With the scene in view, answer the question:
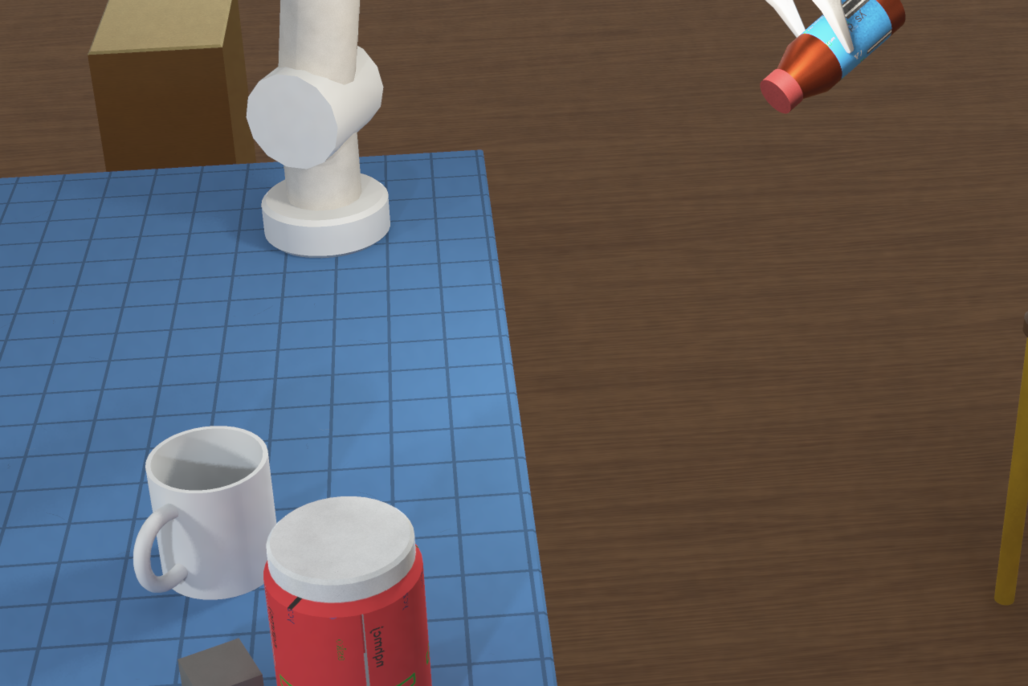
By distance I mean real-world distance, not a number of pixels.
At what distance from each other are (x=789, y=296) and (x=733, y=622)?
0.985 metres

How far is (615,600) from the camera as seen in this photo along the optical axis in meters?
2.599

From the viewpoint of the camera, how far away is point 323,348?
53.90 inches

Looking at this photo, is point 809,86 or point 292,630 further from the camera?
point 809,86

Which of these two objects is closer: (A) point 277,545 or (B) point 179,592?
(A) point 277,545

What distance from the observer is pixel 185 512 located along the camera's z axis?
1072 millimetres

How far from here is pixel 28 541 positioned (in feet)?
3.818

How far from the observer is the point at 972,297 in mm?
3349

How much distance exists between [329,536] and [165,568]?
8.45 inches

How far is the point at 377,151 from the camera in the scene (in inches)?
158.53

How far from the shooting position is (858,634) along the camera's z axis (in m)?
2.515

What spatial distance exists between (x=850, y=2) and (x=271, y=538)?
2.042 ft

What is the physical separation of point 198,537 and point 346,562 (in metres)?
0.193

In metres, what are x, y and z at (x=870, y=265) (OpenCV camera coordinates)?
(0.690, -0.150, 3.473)

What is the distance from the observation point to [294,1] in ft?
4.627

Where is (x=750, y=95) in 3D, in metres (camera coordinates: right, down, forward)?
(0.559, -0.583, 4.236)

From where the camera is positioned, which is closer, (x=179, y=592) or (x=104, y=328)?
(x=179, y=592)
